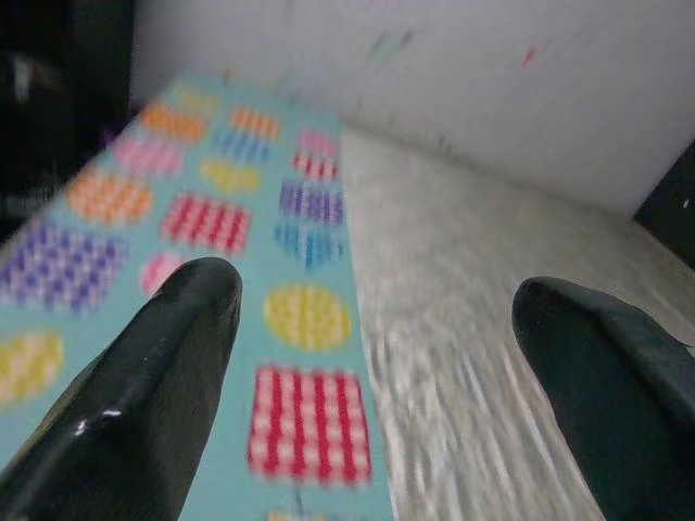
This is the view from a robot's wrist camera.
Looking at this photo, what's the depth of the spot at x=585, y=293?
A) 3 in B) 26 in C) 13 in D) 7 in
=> A)
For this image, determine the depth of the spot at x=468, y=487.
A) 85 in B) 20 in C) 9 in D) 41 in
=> B)
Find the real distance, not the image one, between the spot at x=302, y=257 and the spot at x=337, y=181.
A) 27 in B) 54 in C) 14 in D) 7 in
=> C)
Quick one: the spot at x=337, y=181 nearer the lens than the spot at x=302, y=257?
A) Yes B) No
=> B)
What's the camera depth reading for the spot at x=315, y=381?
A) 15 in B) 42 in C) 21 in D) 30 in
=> C)
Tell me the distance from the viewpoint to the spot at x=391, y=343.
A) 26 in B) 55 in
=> A)
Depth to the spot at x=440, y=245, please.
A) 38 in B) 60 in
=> A)
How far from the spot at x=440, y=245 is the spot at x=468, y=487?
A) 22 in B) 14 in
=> A)
